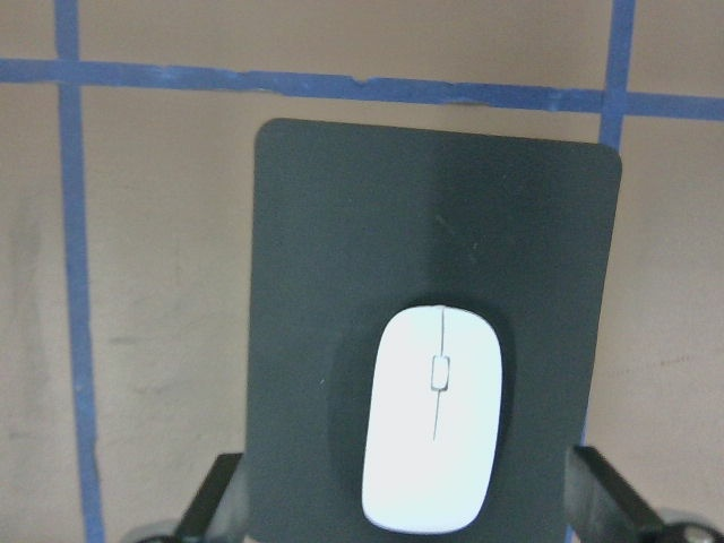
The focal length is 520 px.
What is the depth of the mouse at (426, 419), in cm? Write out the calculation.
Actual size ≈ 5.7 cm
Opposite edges: (370, 413), (497, 427)
Size in pixels = √((497 − 370)² + (427 − 413)²) = 128 px
Distance = focal length × actual size / size in pixels = 520 × 5.7 / 128 = 23.2 cm
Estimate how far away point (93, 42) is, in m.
0.220
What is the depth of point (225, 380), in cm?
25.0
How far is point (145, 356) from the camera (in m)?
0.247
